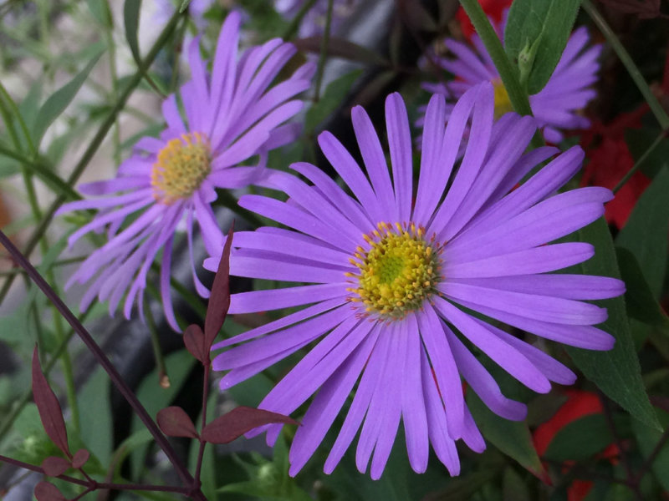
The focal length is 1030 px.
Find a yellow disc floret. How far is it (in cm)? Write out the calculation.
Location: (395, 270)
Endpoints: (372, 313), (419, 227)
Size in the image = √((419 − 372)² + (313 − 227)²) = 98 px
Real size ≈ 1.4 cm
Distance from the camera = focal length × real size ÷ size in the image = 1030 × 1.4 ÷ 98 = 14.7 cm
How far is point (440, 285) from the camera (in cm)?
13.9
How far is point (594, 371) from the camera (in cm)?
12.1
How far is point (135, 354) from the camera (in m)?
0.221
